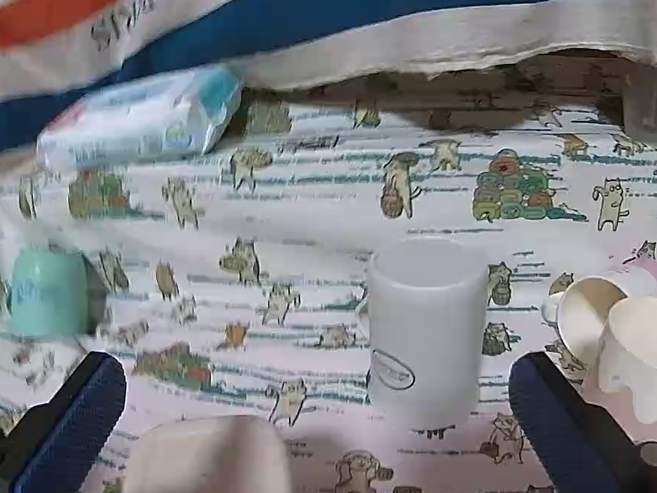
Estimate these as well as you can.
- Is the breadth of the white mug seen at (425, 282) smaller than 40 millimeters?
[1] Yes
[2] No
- [2]
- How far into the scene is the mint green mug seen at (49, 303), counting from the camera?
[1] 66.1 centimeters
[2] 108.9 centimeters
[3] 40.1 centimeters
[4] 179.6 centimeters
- [3]
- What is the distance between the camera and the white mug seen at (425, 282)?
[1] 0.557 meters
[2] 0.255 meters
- [2]
